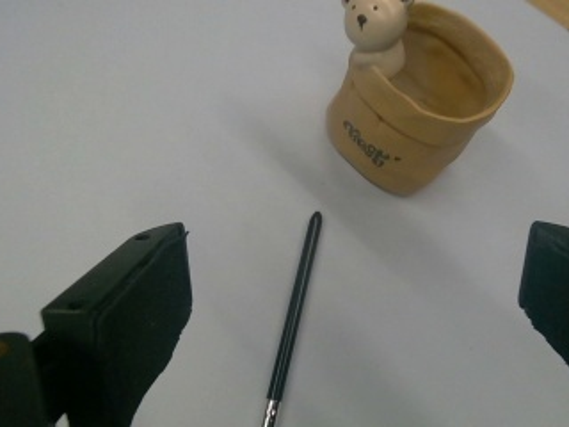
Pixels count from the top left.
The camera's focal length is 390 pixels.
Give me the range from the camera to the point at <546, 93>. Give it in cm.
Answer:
About 27.7 centimetres.
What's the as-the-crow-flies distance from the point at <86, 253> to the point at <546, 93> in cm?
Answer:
About 33.2 centimetres.
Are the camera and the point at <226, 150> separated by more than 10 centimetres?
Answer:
Yes.
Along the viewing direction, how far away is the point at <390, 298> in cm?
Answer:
About 21.2 centimetres.
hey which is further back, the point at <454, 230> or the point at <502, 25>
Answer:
The point at <502, 25>.
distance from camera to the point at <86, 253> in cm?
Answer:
About 21.8 centimetres.
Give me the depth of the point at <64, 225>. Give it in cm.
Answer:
About 22.4 centimetres.
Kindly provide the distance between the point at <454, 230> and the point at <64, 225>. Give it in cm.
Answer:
About 22.5 centimetres.
